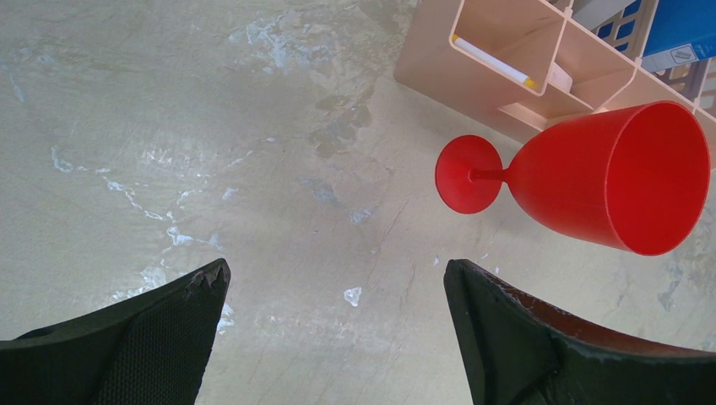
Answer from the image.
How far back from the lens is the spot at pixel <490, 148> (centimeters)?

Roughly 34.8 centimeters

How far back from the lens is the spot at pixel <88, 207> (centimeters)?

Roughly 24.6 centimeters

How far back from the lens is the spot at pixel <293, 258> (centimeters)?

Roughly 29.5 centimeters

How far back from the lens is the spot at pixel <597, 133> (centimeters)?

Roughly 18.6 centimeters

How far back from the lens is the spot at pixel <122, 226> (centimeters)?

Roughly 25.3 centimeters

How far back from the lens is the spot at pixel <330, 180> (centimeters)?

Roughly 30.1 centimeters

